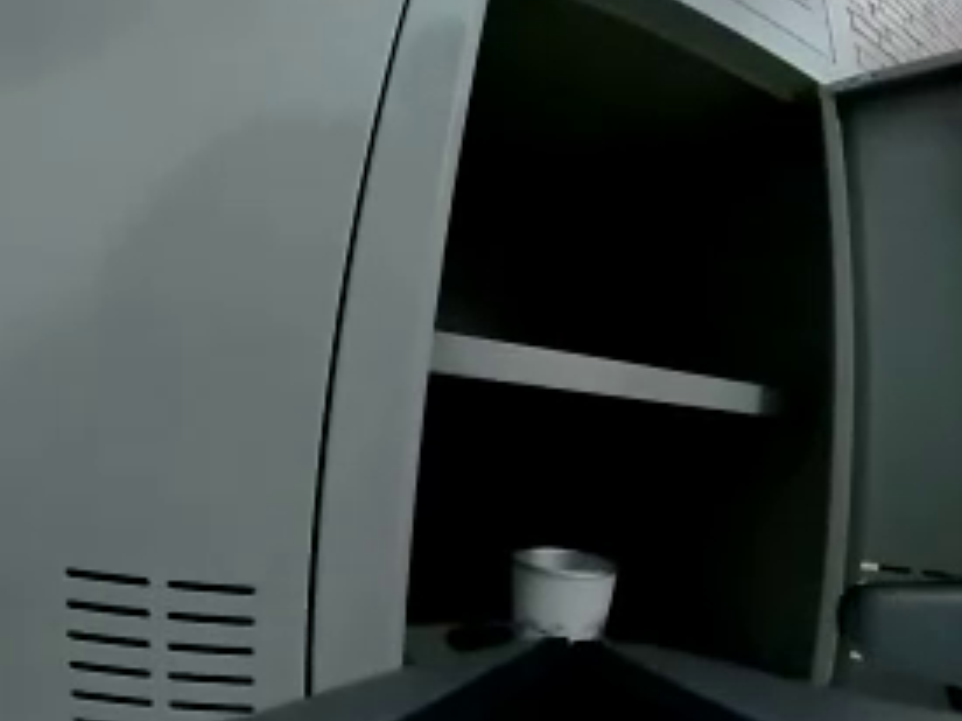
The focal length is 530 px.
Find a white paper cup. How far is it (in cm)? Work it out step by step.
Position in the image: (564, 586)
Edges: (512, 593), (610, 593)
Apparent size = 610 - 512 = 98 px
True size ~ 6.1 cm
Distance from the camera = focal length * true size / apparent size = 530 * 6.1 / 98 = 33.0 cm
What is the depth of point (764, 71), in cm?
31.0
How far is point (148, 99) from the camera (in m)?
0.15
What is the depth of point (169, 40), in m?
0.15
